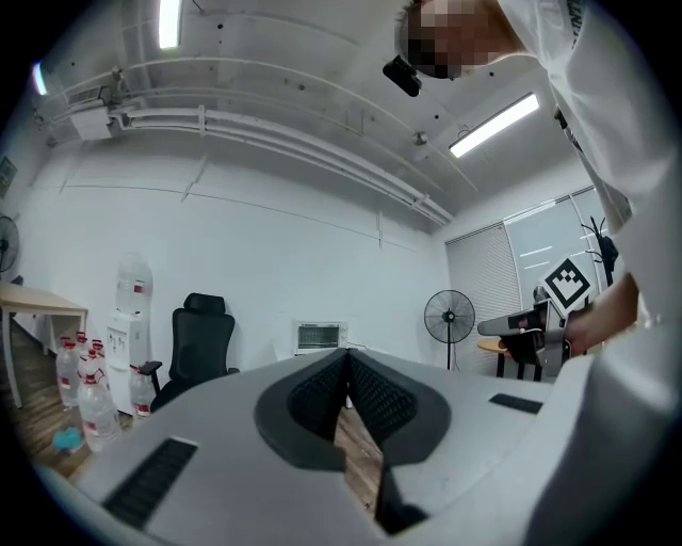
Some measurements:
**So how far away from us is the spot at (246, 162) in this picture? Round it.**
1.6m

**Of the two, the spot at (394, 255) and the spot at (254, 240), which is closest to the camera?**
The spot at (254, 240)

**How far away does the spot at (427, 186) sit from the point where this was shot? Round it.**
2.9m

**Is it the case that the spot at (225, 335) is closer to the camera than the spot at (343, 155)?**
Yes

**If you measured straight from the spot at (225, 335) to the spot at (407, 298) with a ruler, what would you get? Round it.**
2.3m

